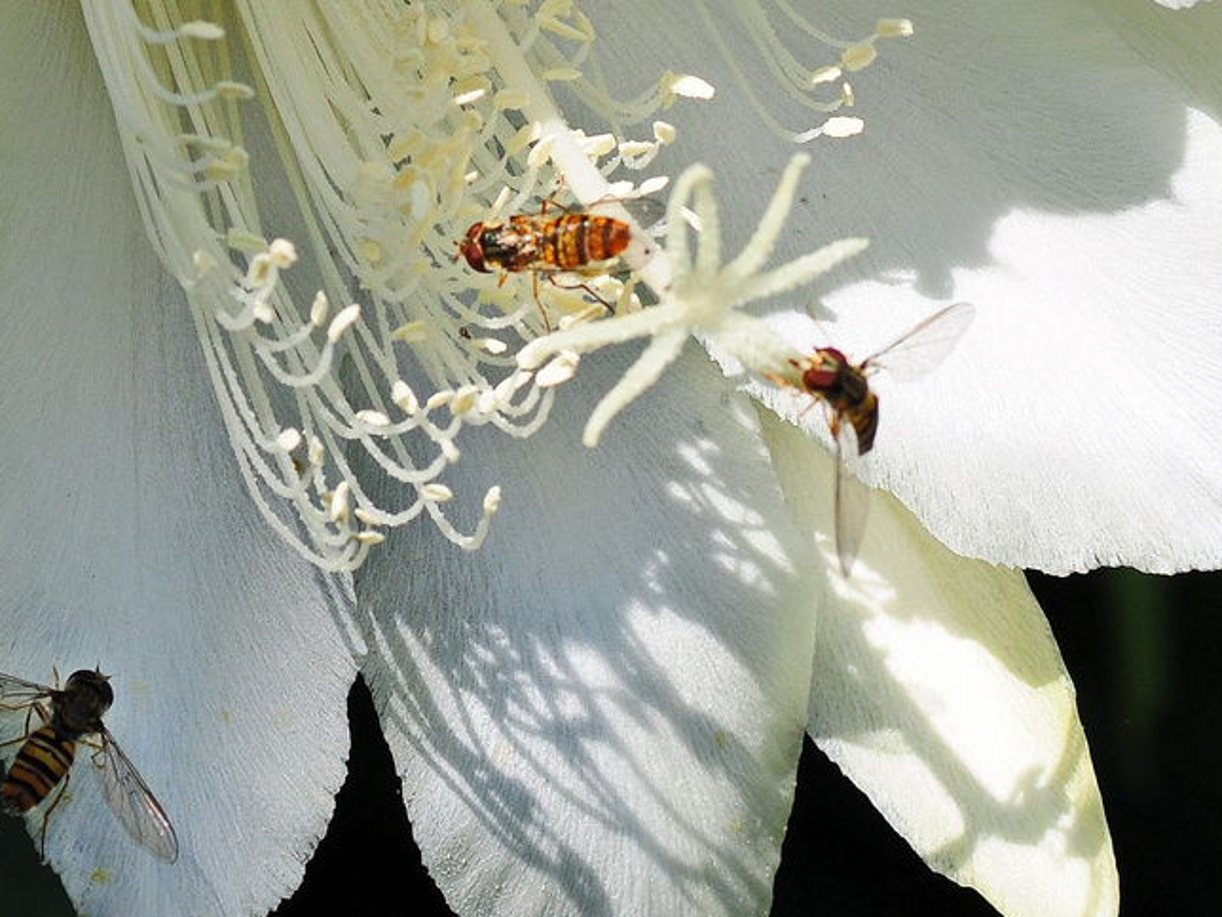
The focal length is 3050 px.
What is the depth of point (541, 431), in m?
0.193
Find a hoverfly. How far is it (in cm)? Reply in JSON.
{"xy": [57, 745], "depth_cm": 17.3}
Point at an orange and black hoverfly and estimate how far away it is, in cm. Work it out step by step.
Pixel: (862, 405)
Opposite edges: (837, 568), (945, 306)
Apparent size = sqrt((945 - 837)^2 + (568 - 306)^2) = 283 px
Actual size: about 1.7 cm
Distance from the camera = focal length * actual size / apparent size = 3050 * 1.7 / 283 = 18.3 cm
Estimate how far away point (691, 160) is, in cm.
19.7
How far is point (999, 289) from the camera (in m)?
0.187
